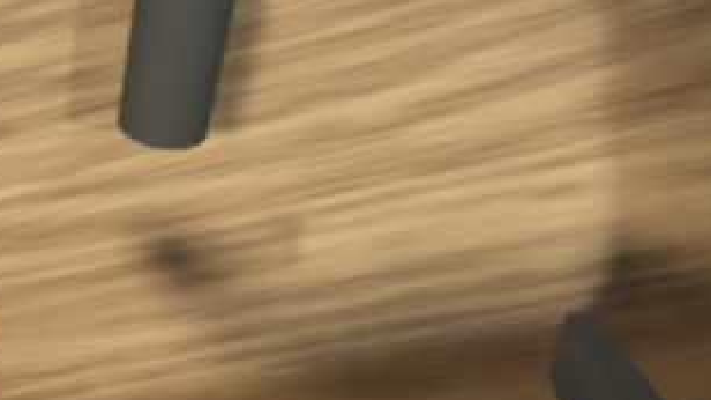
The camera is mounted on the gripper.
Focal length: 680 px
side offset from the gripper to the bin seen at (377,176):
27 mm to the right.
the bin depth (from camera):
175 mm.
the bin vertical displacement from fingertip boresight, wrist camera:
5 mm up.
